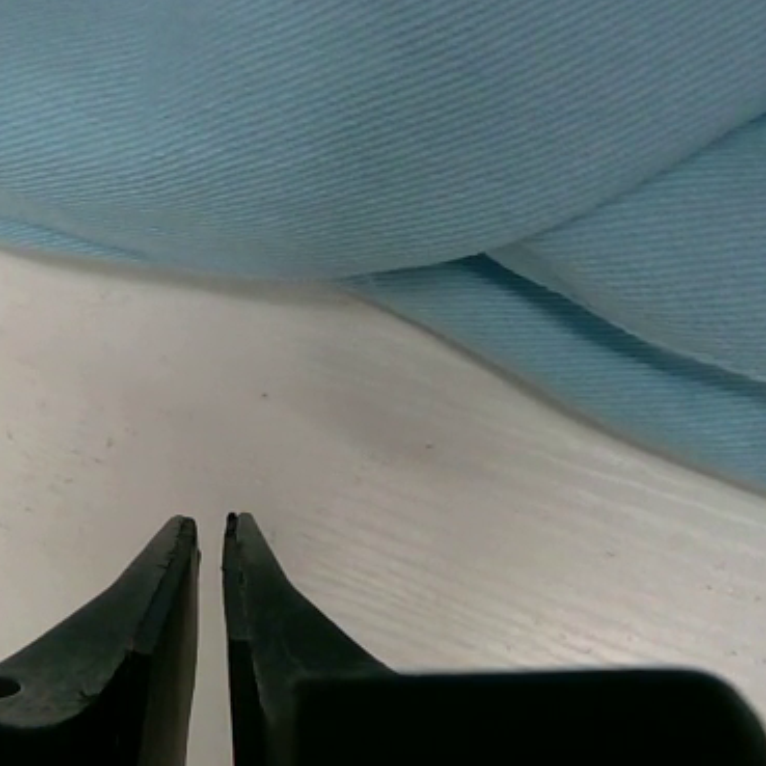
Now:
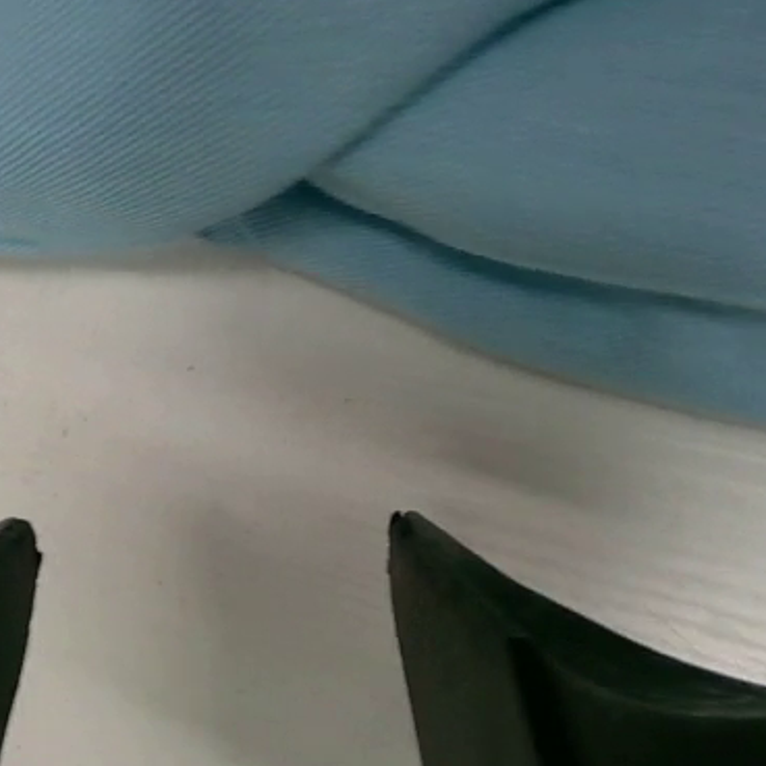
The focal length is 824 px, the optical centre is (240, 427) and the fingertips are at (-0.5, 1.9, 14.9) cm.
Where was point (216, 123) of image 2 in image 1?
[437, 183]
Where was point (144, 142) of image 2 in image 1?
[345, 187]
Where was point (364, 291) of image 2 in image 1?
[480, 348]
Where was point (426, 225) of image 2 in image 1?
[608, 308]
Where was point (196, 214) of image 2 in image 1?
[370, 262]
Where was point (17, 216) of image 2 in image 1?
[157, 232]
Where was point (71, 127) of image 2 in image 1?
[269, 161]
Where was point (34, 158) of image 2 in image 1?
[212, 183]
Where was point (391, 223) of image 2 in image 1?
[557, 297]
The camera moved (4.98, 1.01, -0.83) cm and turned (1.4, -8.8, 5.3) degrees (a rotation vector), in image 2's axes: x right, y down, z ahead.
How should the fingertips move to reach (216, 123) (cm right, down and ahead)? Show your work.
Same point in image 1: (437, 183)
Lens distortion: small
Corrected for the turn = (437, 183) rotated by (-1.4, 8.8, -5.3) degrees = (551, 170)
Disparity in x = 551 - 216 = 335 px
Pixels from centre = 551 - 240 = 311 px
Depth = (focal length · move right - pixels from centre · move ahead) / disparity = (824 · 4.98 - 311 · (-0.83)) / 335 = (4103.52 - (-258.13)) / 335 = 4361.65 / 335 = 13.0 cm
Right of the camera = (x - centre x) · depth / focal length = (216 - 240) · 13.0 / 824 = -0.4 cm
Down from the camera = (y - centre y) · depth / focal length = (123 - 427) · 13.0 / 824 = -4.8 cm
Offset = (right, down, depth) - fingertips = (-0.4, -4.8, 13.0) - (-0.5, 1.9, 14.9) = (0.1, -6.7, -1.9) cm
Between the fingers? no
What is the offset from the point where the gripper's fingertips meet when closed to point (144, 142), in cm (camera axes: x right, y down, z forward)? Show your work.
Same point in image 1: (345, 187)
Lens distortion: small
Corrected for the turn = (345, 187) rotated by (-1.4, 8.8, -5.3) degrees = (453, 187)
Disparity in x = 453 - 144 = 309 px
Pixels from centre = 453 - 240 = 213 px
Depth = (focal length · move right - pixels from centre · move ahead) / disparity = (824 · 4.98 - 213 · (-0.83)) / 309 = (4103.52 - (-176.79)) / 309 = 4280.31 / 309 = 13.9 cm
Right of the camera = (x - centre x) · depth / focal length = (144 - 240) · 13.9 / 824 = -1.6 cm
Down from the camera = (y - centre y) · depth / focal length = (142 - 427) · 13.9 / 824 = -4.8 cm
Offset = (right, down, depth) - fingertips = (-1.6, -4.8, 13.9) - (-0.5, 1.9, 14.9) = (-1.1, -6.7, -1.0) cm
Between the fingers? no
